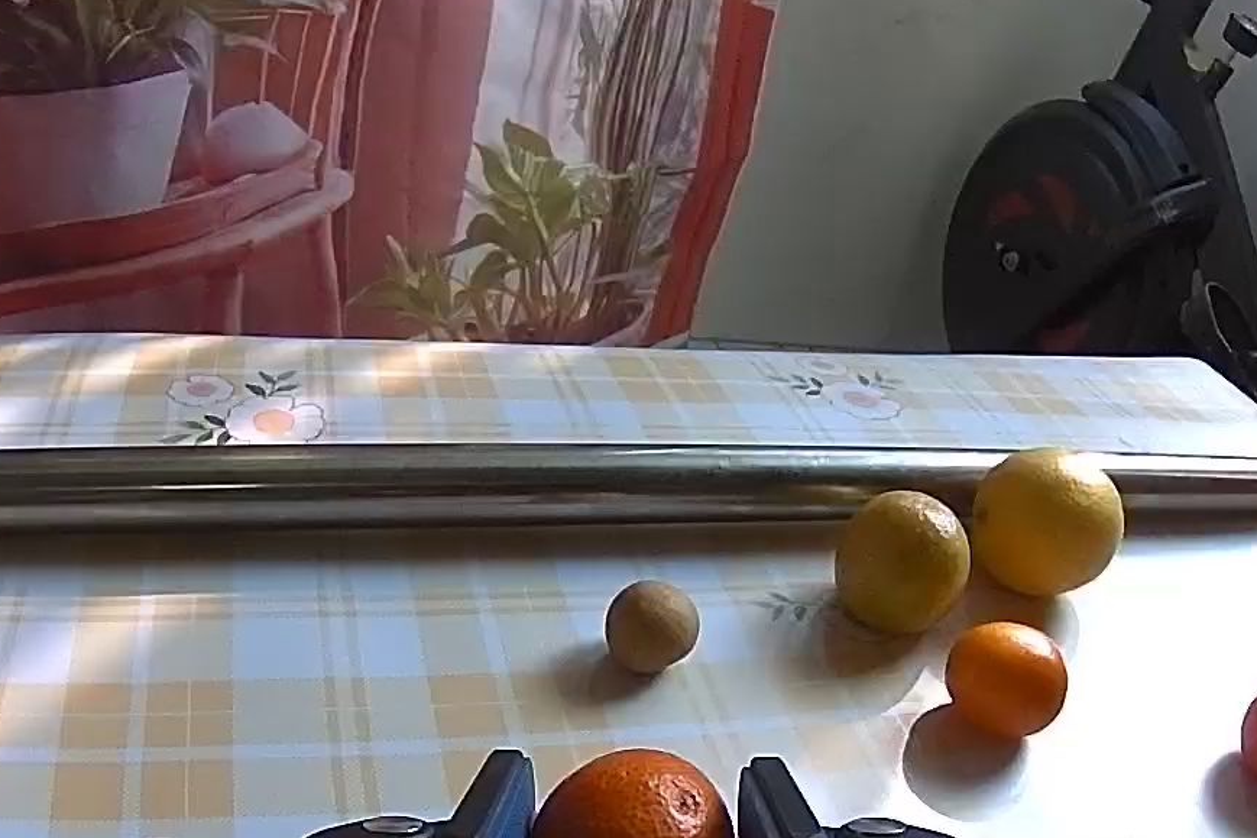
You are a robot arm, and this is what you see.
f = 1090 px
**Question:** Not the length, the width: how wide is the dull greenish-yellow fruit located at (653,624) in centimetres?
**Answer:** 2.8

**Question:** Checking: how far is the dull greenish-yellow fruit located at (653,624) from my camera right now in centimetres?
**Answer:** 31.5

